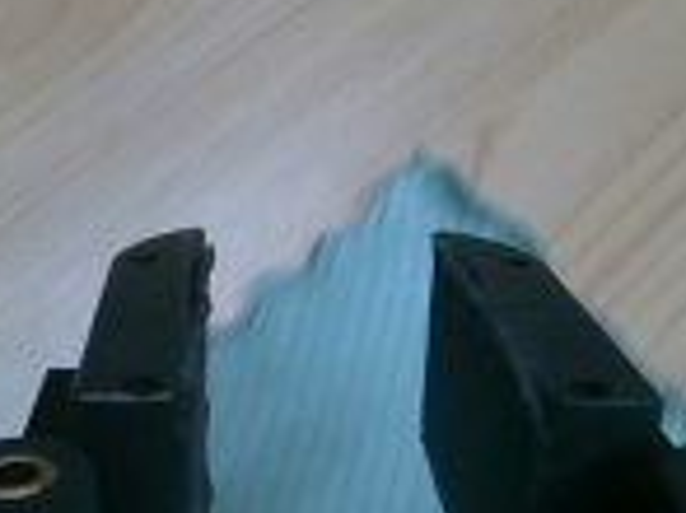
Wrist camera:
(1) Can you estimate how far the spot at pixel (581, 417) is from the spot at pixel (380, 384)? Answer in millimetres.
Solution: Looks like 73 mm.
(2) Relative to the camera, is the spot at pixel (534, 319) nearer than the spot at pixel (380, 384)? (Y/N)
Solution: Y
(3) Work out which of the spot at pixel (581, 417) and the spot at pixel (81, 314) is closer to the camera.
Solution: I'd say the spot at pixel (581, 417).
(4) Let me know the depth of the spot at pixel (235, 86). Answer in millimetres.
Solution: I'd estimate 168 mm.
(5) Camera-to-spot at pixel (627, 328) range? Answer in millimetres.
Solution: 162 mm from the camera.
(6) Looking at this photo, what's the depth of the spot at pixel (478, 179)? Answer in millimetres.
Solution: I'd say 169 mm.
(7) What is the distance between the spot at pixel (235, 86) and the spot at pixel (478, 179), measured point to point? Answer in millimetres.
Solution: It's about 43 mm.
